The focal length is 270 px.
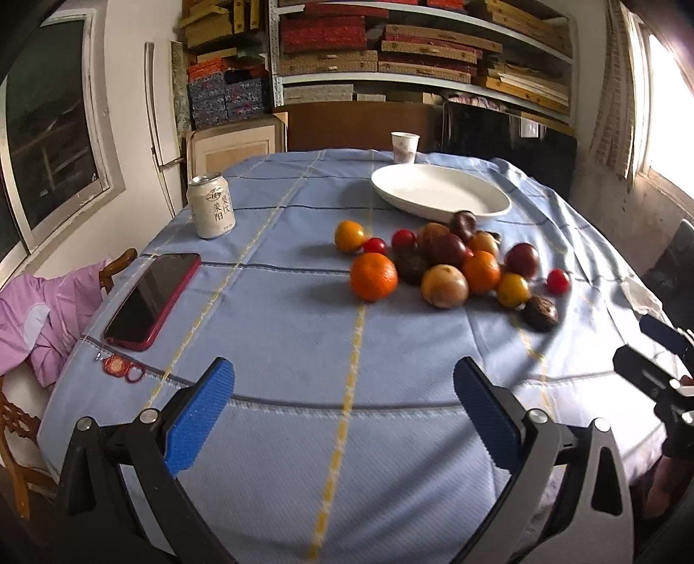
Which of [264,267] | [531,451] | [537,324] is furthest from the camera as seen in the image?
[264,267]

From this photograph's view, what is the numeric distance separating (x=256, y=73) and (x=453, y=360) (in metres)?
1.837

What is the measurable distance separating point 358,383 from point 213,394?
115 millimetres

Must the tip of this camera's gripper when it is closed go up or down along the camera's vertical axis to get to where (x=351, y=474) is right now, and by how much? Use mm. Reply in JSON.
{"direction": "down", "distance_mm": 73}

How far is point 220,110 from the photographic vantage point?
1.277 metres

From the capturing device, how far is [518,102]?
1059 millimetres

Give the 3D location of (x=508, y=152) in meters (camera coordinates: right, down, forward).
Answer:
(0.948, -0.763, 1.174)

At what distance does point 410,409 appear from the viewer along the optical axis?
0.517ft

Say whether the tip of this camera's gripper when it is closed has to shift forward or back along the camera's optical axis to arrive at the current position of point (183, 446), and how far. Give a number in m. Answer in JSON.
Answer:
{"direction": "back", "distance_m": 0.071}

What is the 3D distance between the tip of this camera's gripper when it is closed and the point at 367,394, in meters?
0.060

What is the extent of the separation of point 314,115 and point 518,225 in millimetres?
1295

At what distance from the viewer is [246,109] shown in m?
1.286

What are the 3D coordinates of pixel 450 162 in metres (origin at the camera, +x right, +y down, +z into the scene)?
(0.315, -0.365, 0.681)

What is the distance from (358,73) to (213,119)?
0.931m

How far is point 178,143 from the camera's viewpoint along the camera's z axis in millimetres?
1259

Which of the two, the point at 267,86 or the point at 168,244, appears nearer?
the point at 168,244

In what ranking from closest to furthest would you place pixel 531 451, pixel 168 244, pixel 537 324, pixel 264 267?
pixel 531 451 < pixel 537 324 < pixel 264 267 < pixel 168 244

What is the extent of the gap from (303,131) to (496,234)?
4.401 feet

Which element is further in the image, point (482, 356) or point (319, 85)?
point (319, 85)

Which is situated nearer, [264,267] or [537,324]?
[537,324]

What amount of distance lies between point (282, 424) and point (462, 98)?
1.729 meters

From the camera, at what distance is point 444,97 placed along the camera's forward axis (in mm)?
1220

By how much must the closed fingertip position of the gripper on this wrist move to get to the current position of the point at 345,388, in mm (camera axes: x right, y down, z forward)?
(2, 37, 48)

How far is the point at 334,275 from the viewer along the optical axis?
0.292m

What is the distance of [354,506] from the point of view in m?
0.107

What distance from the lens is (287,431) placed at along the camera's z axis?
15.2 cm

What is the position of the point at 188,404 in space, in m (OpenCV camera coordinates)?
(-0.050, 0.039, 0.070)
